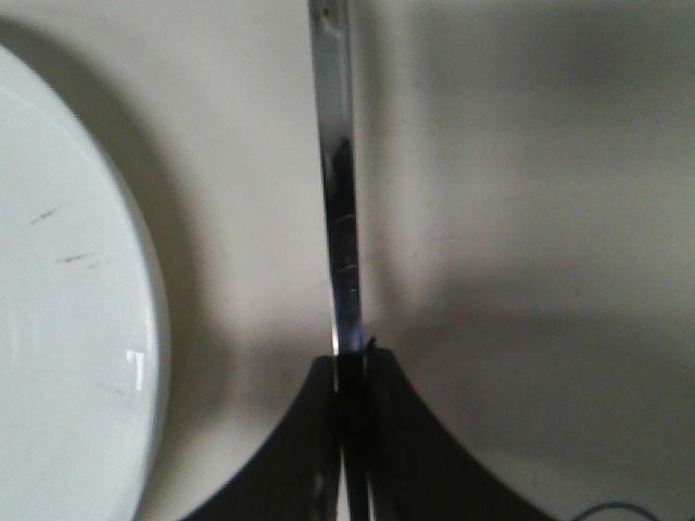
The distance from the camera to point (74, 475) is 15.3 centimetres.
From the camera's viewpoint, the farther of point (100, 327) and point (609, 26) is point (100, 327).
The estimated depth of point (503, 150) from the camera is 12.9 centimetres.
